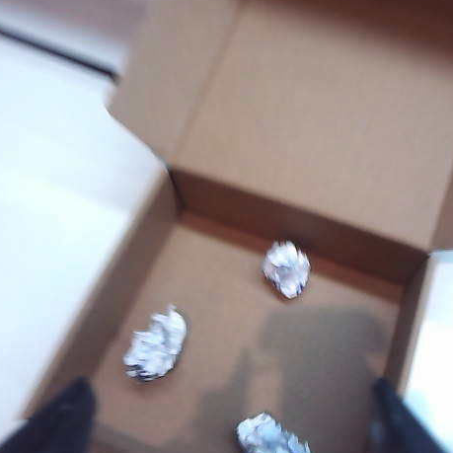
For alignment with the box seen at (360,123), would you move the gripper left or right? right
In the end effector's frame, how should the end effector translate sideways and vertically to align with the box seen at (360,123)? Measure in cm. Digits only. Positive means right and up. 6.7, -3.4
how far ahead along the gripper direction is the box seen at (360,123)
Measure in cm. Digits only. 26.8
